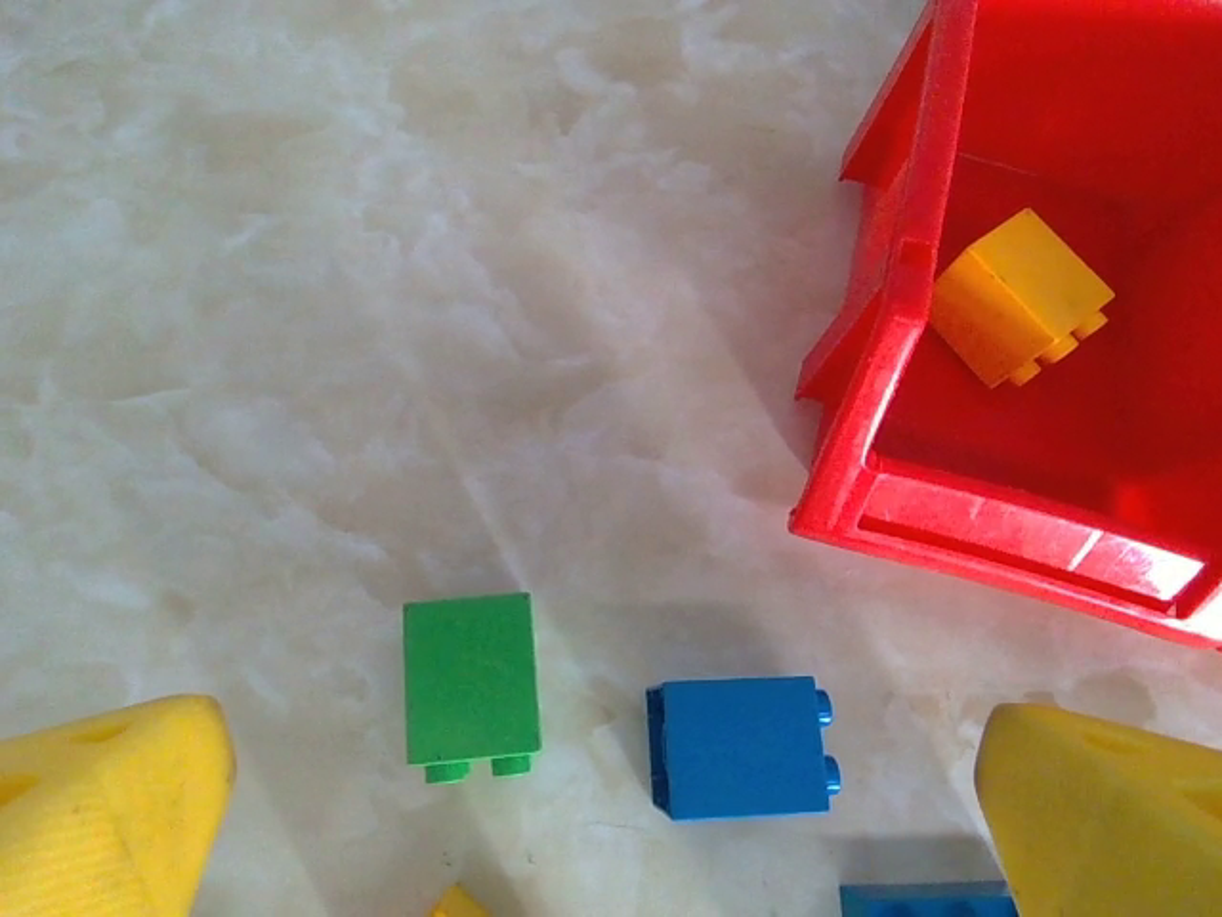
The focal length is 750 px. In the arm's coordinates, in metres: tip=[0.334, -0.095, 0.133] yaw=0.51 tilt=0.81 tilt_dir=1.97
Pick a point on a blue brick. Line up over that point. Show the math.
Blue brick: at (741, 747)
Going straight down, the gripper lands at: (551, 740)
Error right in the image ~ 0.044 m
Error up in the image ~ -0.002 m
Image right, in the arm's axes = (cos(yaw), sin(yaw)) = (cos(0.51), sin(0.51)) = (0.873, 0.488)
Image up, in the arm's axes = (-sin(yaw), cos(yaw)) = (-0.488, 0.873)
Move = error right * image right + error up * image up = 0.044 * (0.873, 0.488) + (-0.002) * (-0.488, 0.873) = (0.039, 0.020) m
New position = tip + move = (0.334, -0.095) + (0.039, 0.020) = (0.373, -0.075) m
Distance to move = sqrt(0.039**2 + 0.020**2) = 0.044 m
Lined up already (within 0.02 m)? 0.044 >= 0.02, so no
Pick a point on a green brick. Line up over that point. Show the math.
Green brick: at (470, 711)
Going straight down, the gripper lands at: (551, 740)
Error right in the image ~ -0.021 m
Error up in the image ~ 0.006 m
Image right, in the arm's axes = (cos(yaw), sin(yaw)) = (cos(0.51), sin(0.51)) = (0.873, 0.488)
Image up, in the arm's axes = (-sin(yaw), cos(yaw)) = (-0.488, 0.873)
Move = error right * image right + error up * image up = -0.021 * (0.873, 0.488) + 0.006 * (-0.488, 0.873) = (-0.021, -0.005) m
New position = tip + move = (0.334, -0.095) + (-0.021, -0.005) = (0.313, -0.100) m
Distance to move = sqrt((-0.021)**2 + (-0.005)**2) = 0.022 m
Lined up already (within 0.02 m)? 0.022 >= 0.02, so no
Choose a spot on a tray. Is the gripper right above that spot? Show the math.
Tray: at (898, 287)
Going straight down, the gripper lands at: (551, 740)
Error right in the image ~ 0.072 m
Error up in the image ~ 0.097 m
Image right, in the arm's axes = (cos(yaw), sin(yaw)) = (cos(0.51), sin(0.51)) = (0.873, 0.488)
Image up, in the arm's axes = (-sin(yaw), cos(yaw)) = (-0.488, 0.873)
Move = error right * image right + error up * image up = 0.072 * (0.873, 0.488) + 0.097 * (-0.488, 0.873) = (0.016, 0.120) m
New position = tip + move = (0.334, -0.095) + (0.016, 0.120) = (0.350, 0.025) m
Distance to move = sqrt(0.016**2 + 0.120**2) = 0.121 m
Lined up (within 0.02 m)? 0.121 >= 0.02, so no
